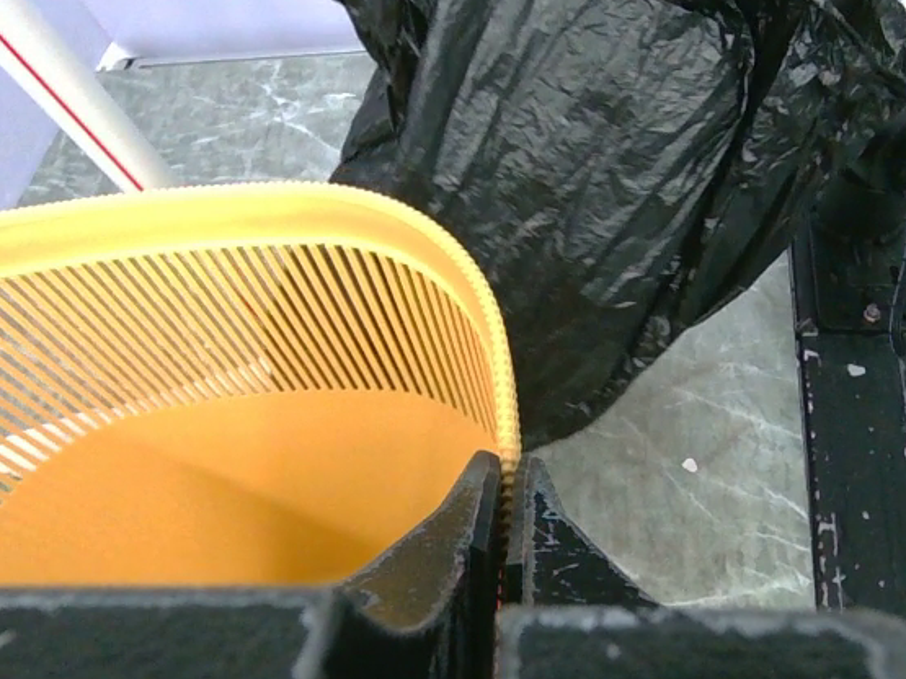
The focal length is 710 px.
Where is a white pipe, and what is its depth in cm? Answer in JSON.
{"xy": [28, 49], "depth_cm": 27.0}
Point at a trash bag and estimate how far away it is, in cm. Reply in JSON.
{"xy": [614, 128], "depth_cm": 24.4}
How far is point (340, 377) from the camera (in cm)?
25.1
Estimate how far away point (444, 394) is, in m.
0.237
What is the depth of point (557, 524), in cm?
10.2
